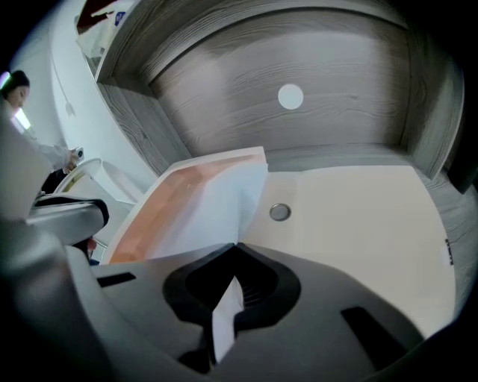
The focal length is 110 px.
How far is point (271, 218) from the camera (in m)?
0.146
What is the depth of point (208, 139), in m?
0.289
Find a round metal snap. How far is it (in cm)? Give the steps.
Location: (279, 212)
Opposite edges: (270, 217), (289, 207)
Size in pixels = √((289 − 270)² + (217 − 207)²) = 21 px
Actual size ≈ 2.9 cm
Distance from the camera = focal length × actual size / size in pixels = 110 × 2.9 / 21 = 15.2 cm
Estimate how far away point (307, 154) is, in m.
0.214
